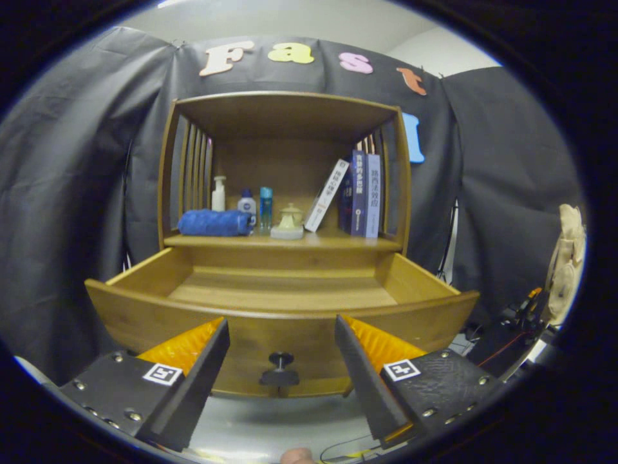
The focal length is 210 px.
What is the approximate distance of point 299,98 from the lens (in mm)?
390

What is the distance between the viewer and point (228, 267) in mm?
508

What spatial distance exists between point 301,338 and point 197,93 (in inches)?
41.95

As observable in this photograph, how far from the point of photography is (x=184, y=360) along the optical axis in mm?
71

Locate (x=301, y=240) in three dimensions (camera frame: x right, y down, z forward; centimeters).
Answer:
(-1.6, 2.1, 47.2)

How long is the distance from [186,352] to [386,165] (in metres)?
0.588

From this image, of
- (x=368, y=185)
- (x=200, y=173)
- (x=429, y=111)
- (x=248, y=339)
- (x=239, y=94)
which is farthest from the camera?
(x=429, y=111)

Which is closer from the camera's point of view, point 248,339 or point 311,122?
point 248,339

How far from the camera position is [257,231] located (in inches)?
23.04

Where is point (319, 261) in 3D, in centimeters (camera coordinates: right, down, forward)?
(2.8, 8.4, 52.6)

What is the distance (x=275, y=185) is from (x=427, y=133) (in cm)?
83.2

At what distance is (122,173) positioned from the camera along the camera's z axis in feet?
1.837

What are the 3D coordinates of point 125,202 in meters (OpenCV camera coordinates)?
(-0.709, -0.146, 0.587)

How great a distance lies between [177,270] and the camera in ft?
1.309

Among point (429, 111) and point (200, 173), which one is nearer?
point (200, 173)

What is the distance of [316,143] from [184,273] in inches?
26.52

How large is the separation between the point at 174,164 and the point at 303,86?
66.2 cm

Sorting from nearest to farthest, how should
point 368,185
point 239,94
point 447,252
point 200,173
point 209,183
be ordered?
1. point 239,94
2. point 368,185
3. point 200,173
4. point 209,183
5. point 447,252

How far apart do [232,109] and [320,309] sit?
1.884 feet

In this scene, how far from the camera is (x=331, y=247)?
43.1 centimetres

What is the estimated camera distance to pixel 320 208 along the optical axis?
60.1cm

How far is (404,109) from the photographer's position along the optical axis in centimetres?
79.0

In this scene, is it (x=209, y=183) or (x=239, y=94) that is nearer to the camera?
(x=239, y=94)
